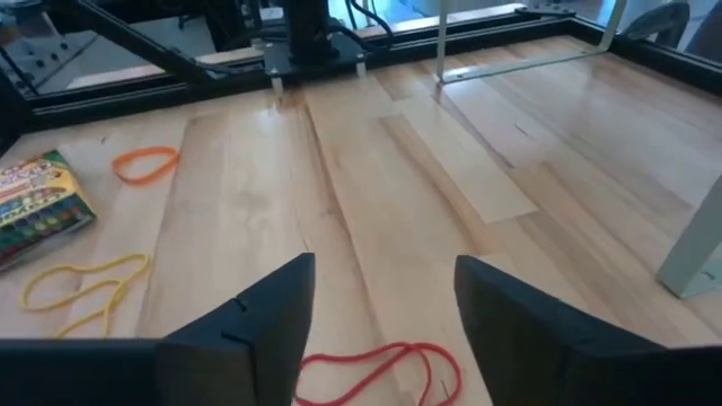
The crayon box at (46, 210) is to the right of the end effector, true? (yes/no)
No

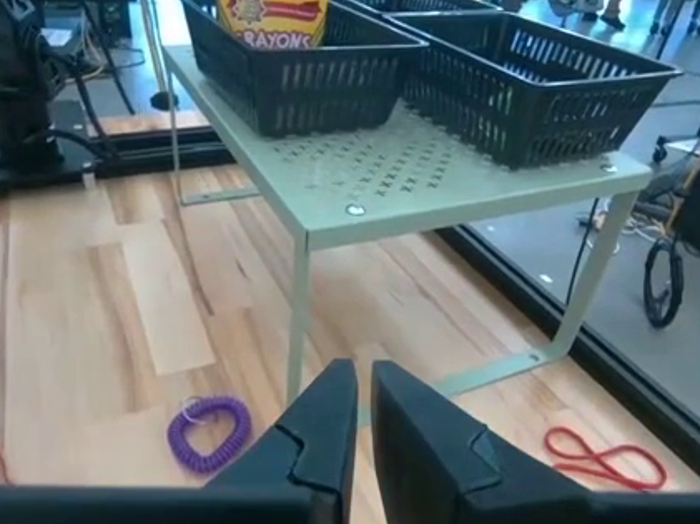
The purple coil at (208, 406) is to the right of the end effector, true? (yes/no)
No

